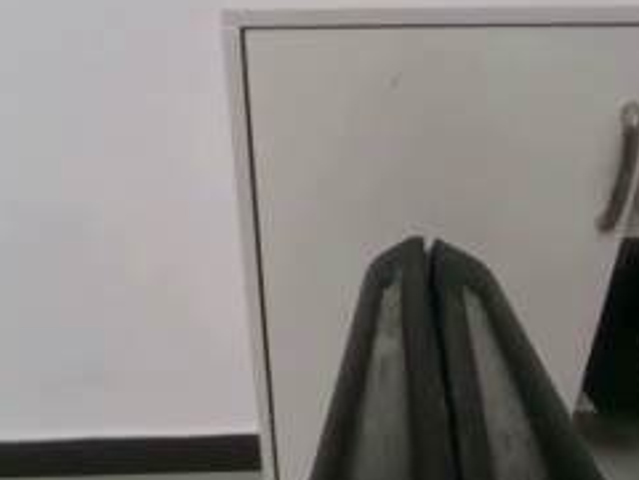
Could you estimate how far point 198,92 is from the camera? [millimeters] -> 931mm.
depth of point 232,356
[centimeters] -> 116.9cm.
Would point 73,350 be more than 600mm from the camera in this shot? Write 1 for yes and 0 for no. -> 1
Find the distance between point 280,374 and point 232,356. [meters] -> 0.447m.
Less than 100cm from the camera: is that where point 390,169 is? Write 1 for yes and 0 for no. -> 1
